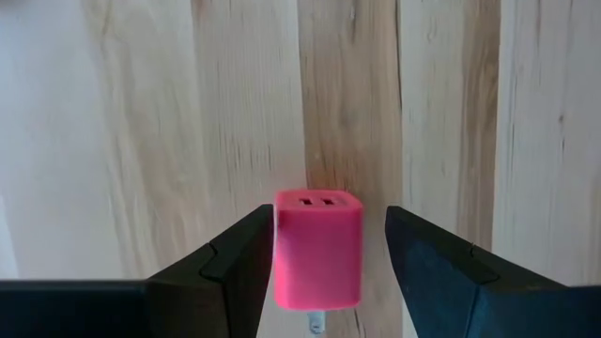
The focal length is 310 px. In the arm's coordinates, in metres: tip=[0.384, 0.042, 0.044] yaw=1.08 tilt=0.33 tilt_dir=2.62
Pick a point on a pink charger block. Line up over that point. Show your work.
Pink charger block: at (317, 249)
Going straight down, the gripper lands at: (330, 224)
Gap right in the picture ≈ -0.005 m
Gap up in the picture ≈ -0.008 m
Picture right, in the arm's axes = (cos(yaw), sin(yaw)) = (cos(1.08), sin(1.08)) = (0.471, 0.882)
Picture up, in the arm's axes = (-sin(yaw), cos(yaw)) = (-0.882, 0.471)
Move = gap right * picture right + gap up * picture up = -0.005 * (0.471, 0.882) + (-0.008) * (-0.882, 0.471) = (0.005, -0.008) m
New position = tip + move = (0.384, 0.042) + (0.005, -0.008) = (0.389, 0.034) m
Distance to move = sqrt(0.005^2 + (-0.008)^2) = 0.009 m
Lined up before moving (within 0.02 m)? 0.009 < 0.02, so yes
